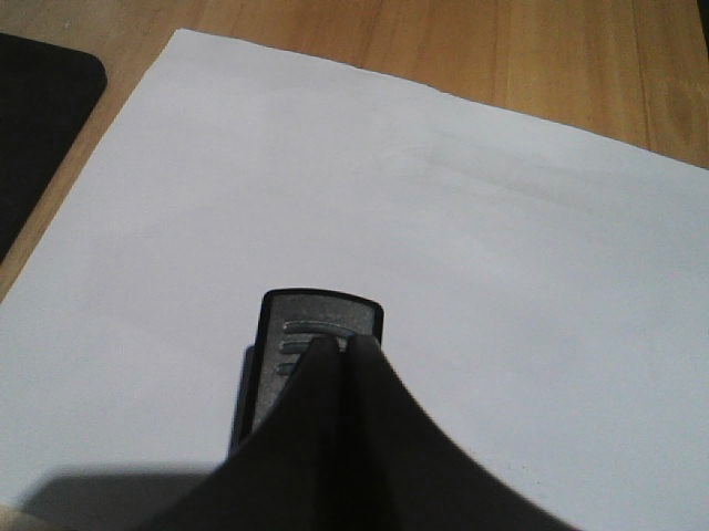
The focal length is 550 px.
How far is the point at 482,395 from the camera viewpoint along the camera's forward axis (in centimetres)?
20.4

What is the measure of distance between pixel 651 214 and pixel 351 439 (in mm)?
218

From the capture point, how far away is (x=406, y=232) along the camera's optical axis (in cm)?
23.5

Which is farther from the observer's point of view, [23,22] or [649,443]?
[23,22]

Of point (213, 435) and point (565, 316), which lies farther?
point (565, 316)

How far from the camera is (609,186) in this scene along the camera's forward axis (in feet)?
0.835

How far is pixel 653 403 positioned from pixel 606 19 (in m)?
0.221

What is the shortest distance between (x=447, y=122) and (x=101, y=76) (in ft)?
0.555

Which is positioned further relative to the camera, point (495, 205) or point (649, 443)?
point (495, 205)

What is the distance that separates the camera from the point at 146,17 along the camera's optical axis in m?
0.292

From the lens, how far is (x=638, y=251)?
0.780 ft

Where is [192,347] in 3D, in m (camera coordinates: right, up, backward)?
(-0.056, -0.039, -0.207)

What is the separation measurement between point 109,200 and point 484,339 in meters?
0.167

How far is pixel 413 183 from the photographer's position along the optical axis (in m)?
0.249

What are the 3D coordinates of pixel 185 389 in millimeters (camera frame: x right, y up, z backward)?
(-56, -53, -200)

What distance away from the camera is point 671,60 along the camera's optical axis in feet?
0.992

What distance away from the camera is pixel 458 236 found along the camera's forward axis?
0.236 metres

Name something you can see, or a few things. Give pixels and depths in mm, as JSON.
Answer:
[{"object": "paper", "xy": [442, 221], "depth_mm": 239}]
